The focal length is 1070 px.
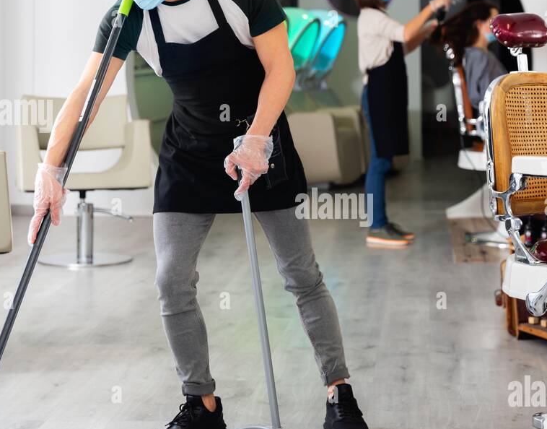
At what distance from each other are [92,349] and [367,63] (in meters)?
2.77

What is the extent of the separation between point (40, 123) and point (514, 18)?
3.13 meters

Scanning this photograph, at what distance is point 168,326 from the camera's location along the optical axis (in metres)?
2.70

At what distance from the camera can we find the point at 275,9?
2.56m

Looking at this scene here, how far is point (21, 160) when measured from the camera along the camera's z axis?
17.8 feet

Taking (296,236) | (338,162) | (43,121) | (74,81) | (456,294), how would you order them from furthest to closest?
(338,162) > (74,81) > (43,121) > (456,294) > (296,236)

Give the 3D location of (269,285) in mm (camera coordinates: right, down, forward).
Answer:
(-19, 339, 5104)

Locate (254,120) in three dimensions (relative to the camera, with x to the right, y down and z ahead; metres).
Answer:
(-0.04, -0.22, 2.51)

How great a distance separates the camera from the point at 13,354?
379 centimetres

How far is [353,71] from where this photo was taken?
10964 mm

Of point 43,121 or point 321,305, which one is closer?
point 321,305

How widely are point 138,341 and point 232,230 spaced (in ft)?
10.4

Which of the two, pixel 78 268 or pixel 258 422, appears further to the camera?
pixel 78 268

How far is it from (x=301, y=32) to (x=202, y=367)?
7915mm

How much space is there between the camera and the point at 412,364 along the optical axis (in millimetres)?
3596

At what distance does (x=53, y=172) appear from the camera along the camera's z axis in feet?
8.12

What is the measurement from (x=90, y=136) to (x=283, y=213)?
11.0 ft

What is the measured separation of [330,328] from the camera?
109 inches

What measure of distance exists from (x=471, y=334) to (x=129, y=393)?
1.39 m

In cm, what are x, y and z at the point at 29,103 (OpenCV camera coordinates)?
(-130, -59, 581)

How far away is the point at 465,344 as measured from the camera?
385cm

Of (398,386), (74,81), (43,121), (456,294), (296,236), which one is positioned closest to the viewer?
(296,236)

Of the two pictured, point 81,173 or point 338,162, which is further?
point 338,162
